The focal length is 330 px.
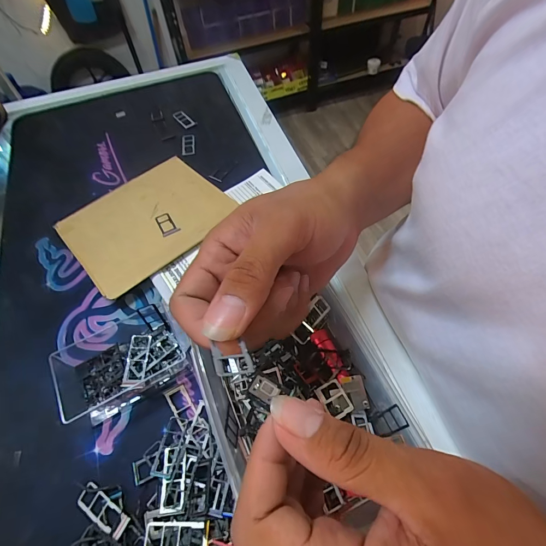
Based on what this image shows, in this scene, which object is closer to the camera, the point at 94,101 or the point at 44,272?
the point at 44,272

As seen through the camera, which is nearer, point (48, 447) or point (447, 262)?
point (447, 262)

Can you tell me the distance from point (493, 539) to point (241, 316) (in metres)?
0.116

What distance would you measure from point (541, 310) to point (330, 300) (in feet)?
0.452

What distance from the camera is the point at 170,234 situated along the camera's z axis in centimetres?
33.5

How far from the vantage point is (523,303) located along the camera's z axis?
0.496ft

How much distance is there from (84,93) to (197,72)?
18.9cm

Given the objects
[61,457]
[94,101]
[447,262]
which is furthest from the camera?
[94,101]

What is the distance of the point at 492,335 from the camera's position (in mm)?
170

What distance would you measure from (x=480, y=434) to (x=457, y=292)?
0.088 m

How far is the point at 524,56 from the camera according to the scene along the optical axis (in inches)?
6.12

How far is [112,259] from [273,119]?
28.6cm

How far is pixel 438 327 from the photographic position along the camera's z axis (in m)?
0.208

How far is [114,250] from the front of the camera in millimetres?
331

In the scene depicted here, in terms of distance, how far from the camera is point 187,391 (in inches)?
10.21

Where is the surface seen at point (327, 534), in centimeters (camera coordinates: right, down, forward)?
(2.0, 9.4, 11.8)

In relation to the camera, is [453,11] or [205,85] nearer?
[453,11]

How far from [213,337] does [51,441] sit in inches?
7.86

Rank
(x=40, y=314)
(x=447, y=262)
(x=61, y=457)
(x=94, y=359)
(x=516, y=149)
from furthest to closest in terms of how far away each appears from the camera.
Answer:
(x=40, y=314) > (x=94, y=359) > (x=61, y=457) > (x=447, y=262) > (x=516, y=149)

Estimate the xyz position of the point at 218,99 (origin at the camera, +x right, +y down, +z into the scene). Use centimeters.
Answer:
(-8.6, -27.1, 51.1)

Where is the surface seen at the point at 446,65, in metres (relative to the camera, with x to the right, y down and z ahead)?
(0.137, -0.163, 0.258)

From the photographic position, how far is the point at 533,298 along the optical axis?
147 millimetres

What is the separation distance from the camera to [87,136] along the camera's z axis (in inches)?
17.98
